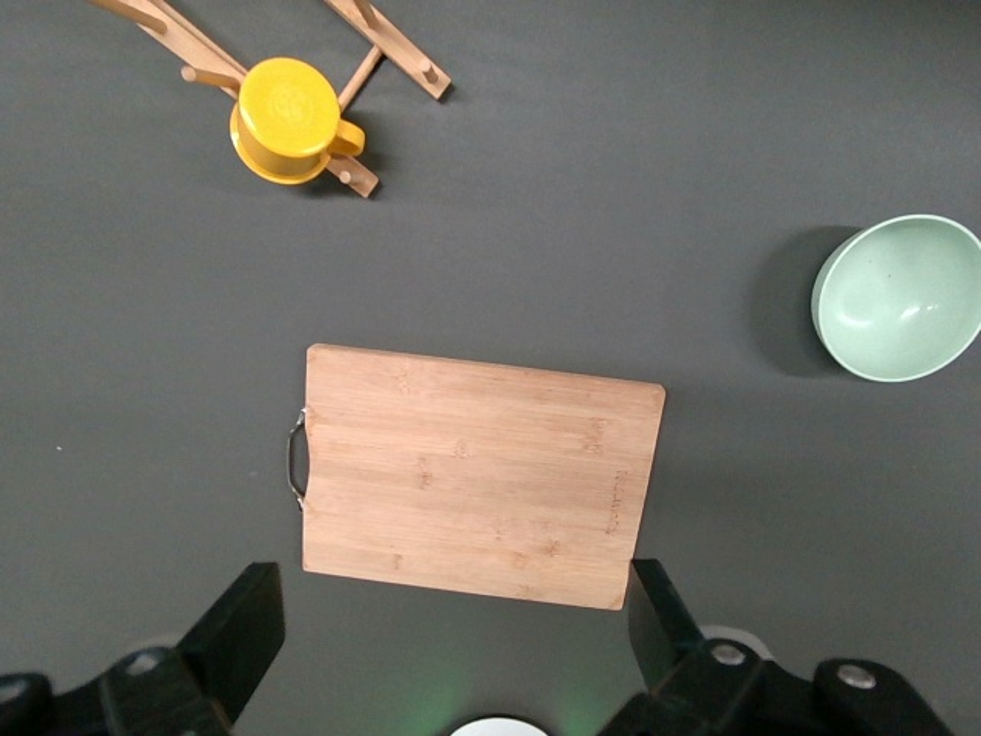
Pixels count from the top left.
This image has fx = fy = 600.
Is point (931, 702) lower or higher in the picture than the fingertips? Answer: Point (931, 702) is lower in the picture.
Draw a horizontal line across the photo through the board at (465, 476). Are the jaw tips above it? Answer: No.
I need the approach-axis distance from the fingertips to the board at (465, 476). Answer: Close to 40.3 cm.
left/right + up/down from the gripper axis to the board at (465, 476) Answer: You'd move 1.9 cm to the left and 7.1 cm down.
